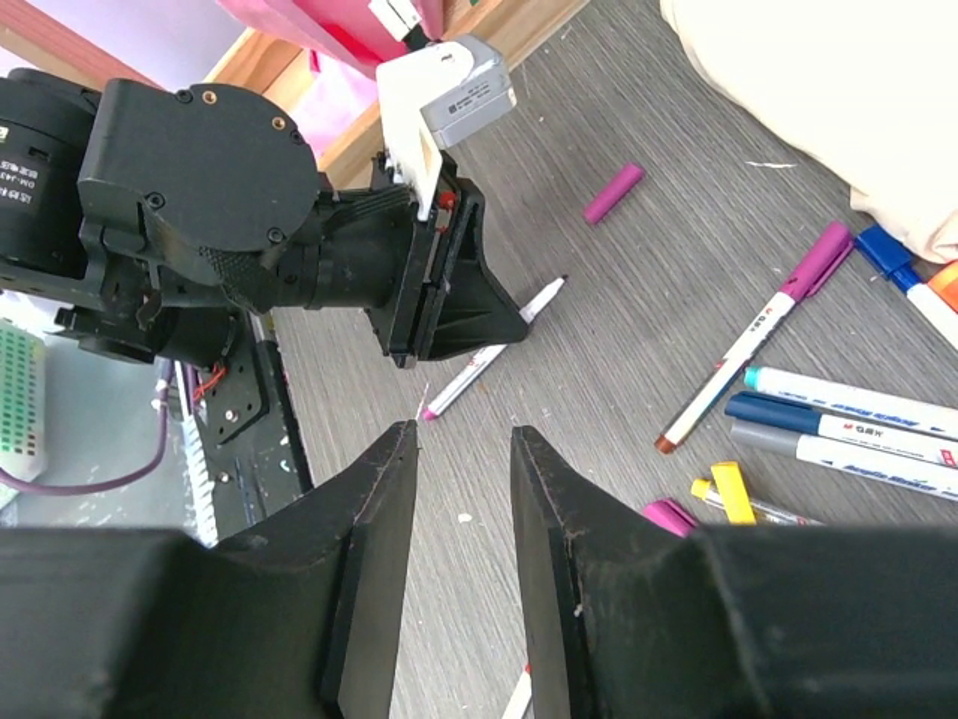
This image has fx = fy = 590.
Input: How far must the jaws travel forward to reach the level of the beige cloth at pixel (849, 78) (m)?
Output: Around 0.188 meters
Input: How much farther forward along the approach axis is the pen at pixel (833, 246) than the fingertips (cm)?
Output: Around 14.3 centimeters
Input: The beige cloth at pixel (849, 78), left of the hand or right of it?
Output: Right
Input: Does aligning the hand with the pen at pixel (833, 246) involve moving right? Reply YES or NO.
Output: YES
